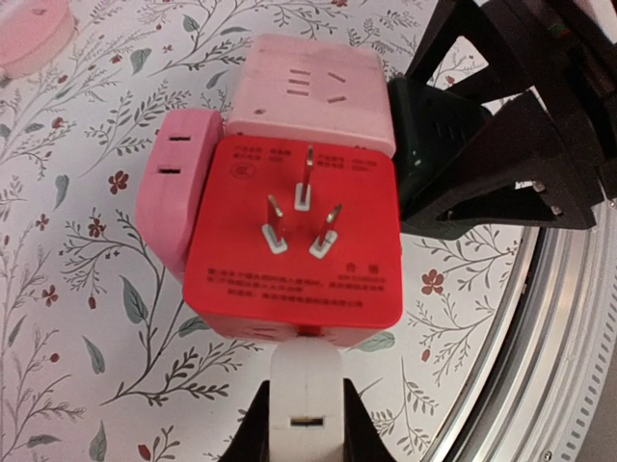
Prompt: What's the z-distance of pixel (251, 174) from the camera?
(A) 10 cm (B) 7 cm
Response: A

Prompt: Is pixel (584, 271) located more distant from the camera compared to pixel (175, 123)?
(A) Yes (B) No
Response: A

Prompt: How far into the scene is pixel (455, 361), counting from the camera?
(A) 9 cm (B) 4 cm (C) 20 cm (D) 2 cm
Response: C

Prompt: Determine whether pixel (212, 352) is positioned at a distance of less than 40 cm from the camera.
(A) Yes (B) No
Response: A

